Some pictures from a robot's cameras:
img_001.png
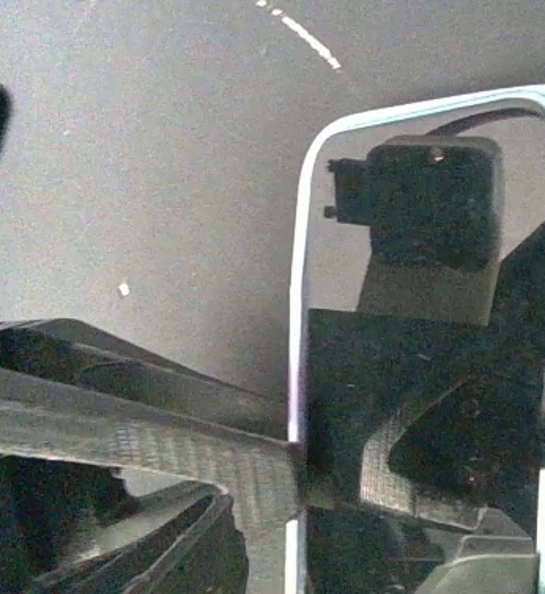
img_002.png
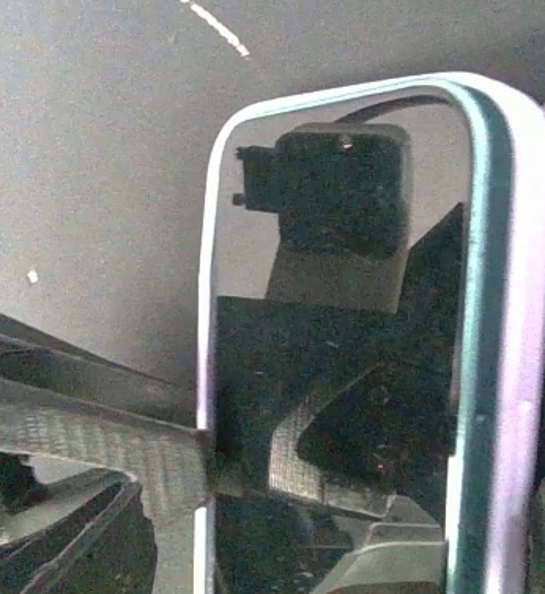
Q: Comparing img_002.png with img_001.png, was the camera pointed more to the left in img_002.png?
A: no
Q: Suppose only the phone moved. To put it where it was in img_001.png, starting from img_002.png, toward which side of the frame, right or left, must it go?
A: right
